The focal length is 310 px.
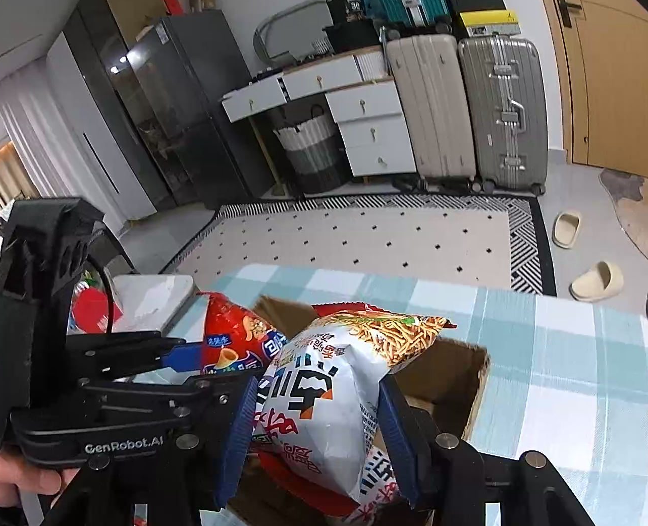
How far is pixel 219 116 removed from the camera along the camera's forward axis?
6.011ft

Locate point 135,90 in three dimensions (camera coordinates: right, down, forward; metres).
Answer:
(-1.520, -1.500, 1.925)

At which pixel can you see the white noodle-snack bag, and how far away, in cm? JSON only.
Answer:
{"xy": [327, 402], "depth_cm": 10.0}

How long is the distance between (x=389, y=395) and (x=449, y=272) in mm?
1096

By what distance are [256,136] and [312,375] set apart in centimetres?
209.8

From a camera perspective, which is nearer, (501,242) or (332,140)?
(501,242)

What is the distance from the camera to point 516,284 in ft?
3.112

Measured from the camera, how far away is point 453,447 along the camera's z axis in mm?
66

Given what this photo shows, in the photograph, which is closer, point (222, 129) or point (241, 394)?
point (241, 394)

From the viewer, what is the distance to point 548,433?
19.5 centimetres

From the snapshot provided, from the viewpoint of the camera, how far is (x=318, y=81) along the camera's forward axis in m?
1.450

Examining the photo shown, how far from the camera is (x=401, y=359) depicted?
0.119 meters

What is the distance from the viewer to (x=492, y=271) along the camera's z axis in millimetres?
1030

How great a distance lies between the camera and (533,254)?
3.353ft

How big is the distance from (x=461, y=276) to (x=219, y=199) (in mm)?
1948

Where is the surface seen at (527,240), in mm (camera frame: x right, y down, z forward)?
(840, -120, 1089)

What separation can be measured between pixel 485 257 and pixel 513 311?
2.905ft

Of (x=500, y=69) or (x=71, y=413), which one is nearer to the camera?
(x=71, y=413)
